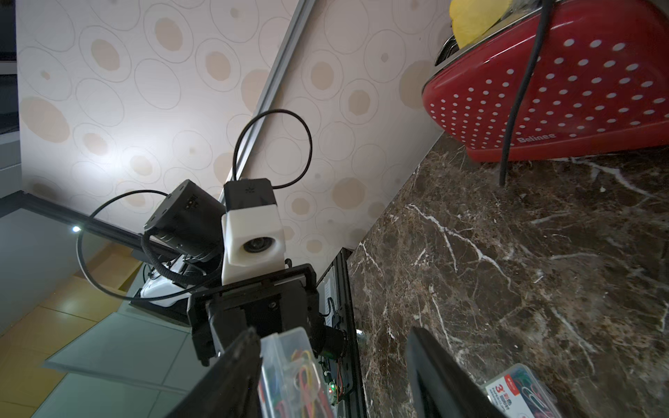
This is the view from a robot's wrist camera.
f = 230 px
**Tell the distance of the fingers tips to the red dotted toaster at (596, 103). Measure in m. Number only.**
0.329

